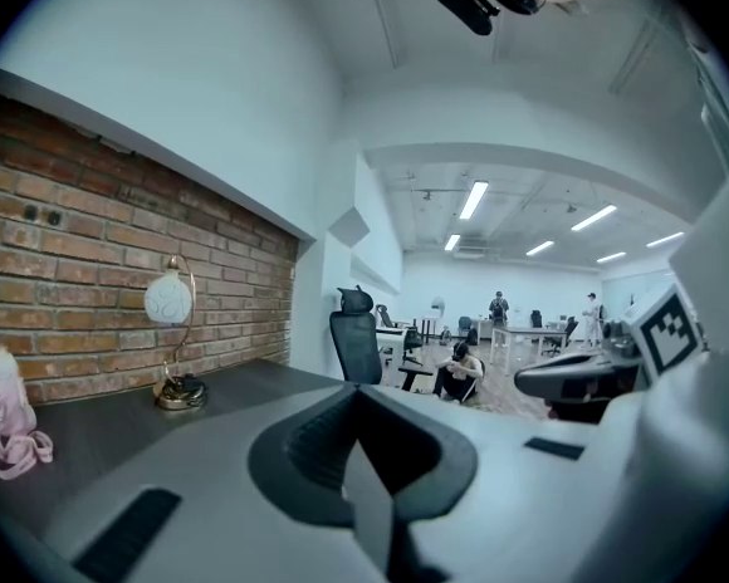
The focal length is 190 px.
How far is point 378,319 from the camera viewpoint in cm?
364.1

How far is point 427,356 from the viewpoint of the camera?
3.853 meters

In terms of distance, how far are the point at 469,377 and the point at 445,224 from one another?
12.305 feet

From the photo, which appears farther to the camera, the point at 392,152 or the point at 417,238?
the point at 417,238

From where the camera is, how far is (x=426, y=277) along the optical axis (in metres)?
4.862

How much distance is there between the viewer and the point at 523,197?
280.9cm

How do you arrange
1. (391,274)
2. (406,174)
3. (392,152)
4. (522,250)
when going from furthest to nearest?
1. (522,250)
2. (391,274)
3. (406,174)
4. (392,152)

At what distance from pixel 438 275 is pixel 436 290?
1.311 ft

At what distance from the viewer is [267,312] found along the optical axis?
891 millimetres

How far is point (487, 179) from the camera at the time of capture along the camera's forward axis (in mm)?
2556

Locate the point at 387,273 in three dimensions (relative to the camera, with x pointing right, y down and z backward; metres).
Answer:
(0.426, -0.334, -3.430)

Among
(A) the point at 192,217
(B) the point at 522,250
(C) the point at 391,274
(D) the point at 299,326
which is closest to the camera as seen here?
(A) the point at 192,217

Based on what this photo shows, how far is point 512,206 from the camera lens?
125.86 inches

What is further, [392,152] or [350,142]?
[392,152]

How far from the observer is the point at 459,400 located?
1.771 meters

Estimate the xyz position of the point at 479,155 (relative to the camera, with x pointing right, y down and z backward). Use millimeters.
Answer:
(814, -959, -1051)

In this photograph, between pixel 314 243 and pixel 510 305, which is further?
pixel 510 305

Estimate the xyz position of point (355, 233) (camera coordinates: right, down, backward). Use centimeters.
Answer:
(-6.6, -41.6, -130.7)

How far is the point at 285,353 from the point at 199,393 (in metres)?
0.652

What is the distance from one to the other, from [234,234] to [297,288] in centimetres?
48.8

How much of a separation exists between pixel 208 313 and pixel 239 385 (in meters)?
0.289

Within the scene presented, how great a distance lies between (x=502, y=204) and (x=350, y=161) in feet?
12.174

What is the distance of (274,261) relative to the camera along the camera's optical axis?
0.929 metres
